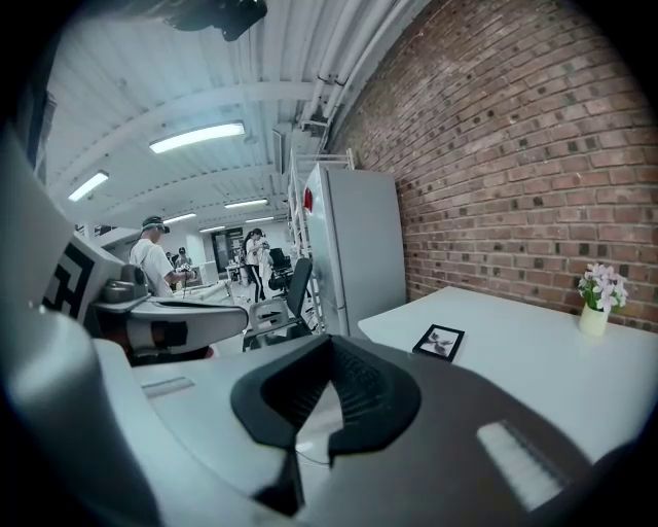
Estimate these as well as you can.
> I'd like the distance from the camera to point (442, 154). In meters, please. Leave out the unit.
0.627
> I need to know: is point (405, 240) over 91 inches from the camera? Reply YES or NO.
NO
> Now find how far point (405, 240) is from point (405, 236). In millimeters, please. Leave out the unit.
31
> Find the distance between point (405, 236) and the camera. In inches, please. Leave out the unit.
41.4
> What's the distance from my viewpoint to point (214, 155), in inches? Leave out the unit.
80.9
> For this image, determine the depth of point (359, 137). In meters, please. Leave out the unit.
1.294
